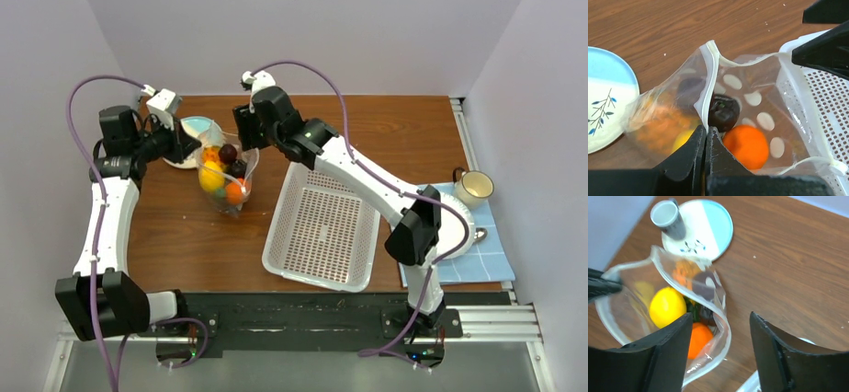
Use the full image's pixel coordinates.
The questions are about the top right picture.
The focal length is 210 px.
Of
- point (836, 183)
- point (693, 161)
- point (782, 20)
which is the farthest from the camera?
point (782, 20)

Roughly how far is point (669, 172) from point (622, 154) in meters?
0.34

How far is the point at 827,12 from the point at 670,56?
1.079ft

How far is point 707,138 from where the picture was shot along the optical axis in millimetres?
117

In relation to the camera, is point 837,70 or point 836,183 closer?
point 837,70

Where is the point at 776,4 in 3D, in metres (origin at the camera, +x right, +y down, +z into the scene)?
(0.159, -0.254, 0.557)

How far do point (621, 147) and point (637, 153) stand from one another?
3.1cm

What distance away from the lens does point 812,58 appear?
15.6 cm

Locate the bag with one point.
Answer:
(758, 100)

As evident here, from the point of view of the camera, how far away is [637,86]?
15.60 inches

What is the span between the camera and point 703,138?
0.12 m

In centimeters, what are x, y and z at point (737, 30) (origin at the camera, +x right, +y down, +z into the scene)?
(4.5, -16.5, 50.1)

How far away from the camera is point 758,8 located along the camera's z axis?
0.54 m

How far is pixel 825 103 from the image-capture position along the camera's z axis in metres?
0.48

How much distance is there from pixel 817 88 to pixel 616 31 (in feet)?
1.55

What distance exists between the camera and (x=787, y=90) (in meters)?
0.38

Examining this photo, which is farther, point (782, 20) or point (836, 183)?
point (782, 20)

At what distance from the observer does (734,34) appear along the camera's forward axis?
1.627ft
